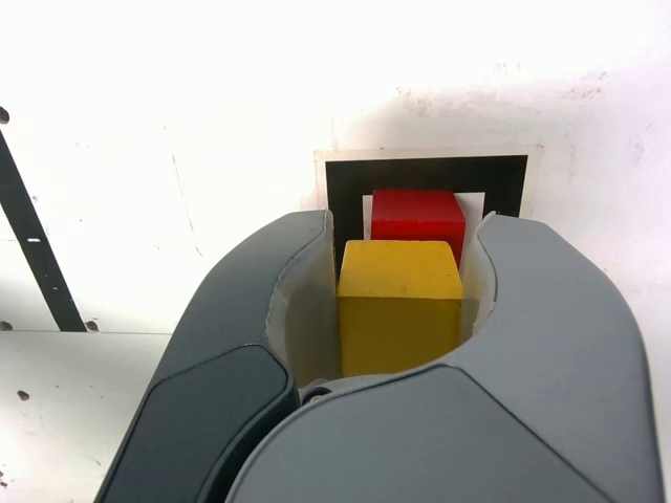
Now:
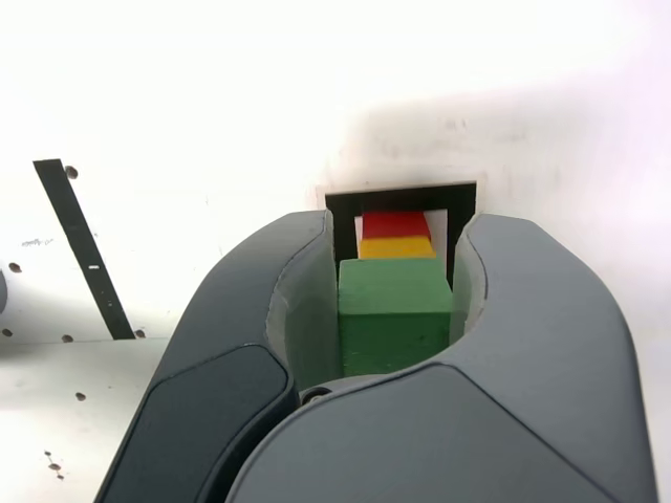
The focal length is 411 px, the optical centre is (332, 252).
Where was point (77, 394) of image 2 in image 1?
[19, 392]
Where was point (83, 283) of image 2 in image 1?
[22, 259]
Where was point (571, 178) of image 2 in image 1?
[658, 157]
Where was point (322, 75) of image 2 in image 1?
out of view
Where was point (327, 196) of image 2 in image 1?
[329, 163]
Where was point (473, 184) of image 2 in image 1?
[523, 158]
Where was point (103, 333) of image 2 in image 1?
[47, 323]
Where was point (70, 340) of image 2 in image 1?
[9, 328]
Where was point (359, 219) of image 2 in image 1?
[368, 197]
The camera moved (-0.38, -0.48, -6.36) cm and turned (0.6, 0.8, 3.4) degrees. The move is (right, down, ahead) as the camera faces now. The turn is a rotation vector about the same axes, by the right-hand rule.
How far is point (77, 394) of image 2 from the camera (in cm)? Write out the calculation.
In image 1: (19, 392)
Lens distortion: small
With the camera's turn undone = (19, 392) rotated by (-0.6, -0.8, -3.4) degrees = (18, 417)
Disparity in x = 18 − 77 = -59 px
Pixels from centre = 18 − 332 = -314 px
Depth = (focal length × move right − pixels from centre × move ahead) / disparity = (411 × (-0.38) − (-314) × (-6.36)) / (-59) = (-156.18 − 1997.04) / (-59) = -2153.22 / (-59) = 36.5 cm
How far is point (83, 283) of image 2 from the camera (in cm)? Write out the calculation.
In image 1: (22, 259)
Lens distortion: small
With the camera's turn undone = (22, 259) rotated by (-0.6, -0.8, -3.4) degrees = (14, 282)
Disparity in x = 14 − 83 = -69 px
Pixels from centre = 14 − 332 = -318 px
Depth = (focal length × move right − pixels from centre × move ahead) / disparity = (411 × (-0.38) − (-318) × (-6.36)) / (-69) = (-156.18 − 2022.48) / (-69) = -2178.66 / (-69) = 31.6 cm
